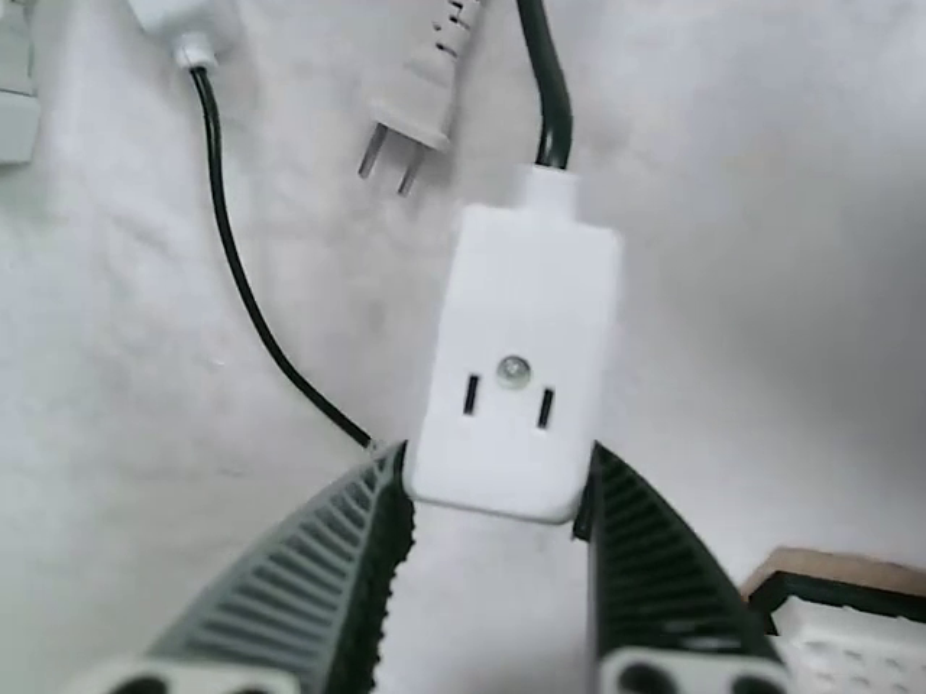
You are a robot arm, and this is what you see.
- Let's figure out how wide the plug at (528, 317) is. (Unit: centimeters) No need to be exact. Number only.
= 3
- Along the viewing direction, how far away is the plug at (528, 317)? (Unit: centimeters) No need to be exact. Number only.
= 10
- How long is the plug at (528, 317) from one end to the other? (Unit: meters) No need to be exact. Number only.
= 0.06
